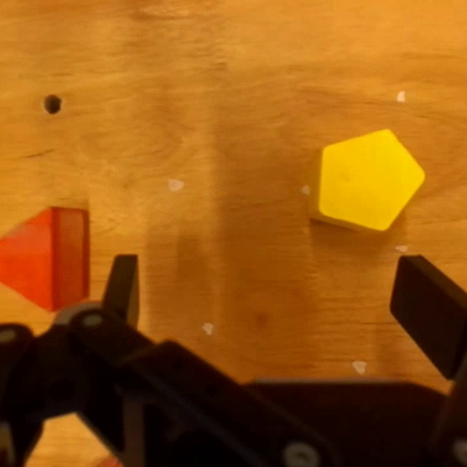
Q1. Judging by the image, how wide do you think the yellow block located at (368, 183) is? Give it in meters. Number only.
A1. 0.039

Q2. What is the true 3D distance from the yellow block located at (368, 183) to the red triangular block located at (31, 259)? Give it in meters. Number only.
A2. 0.142

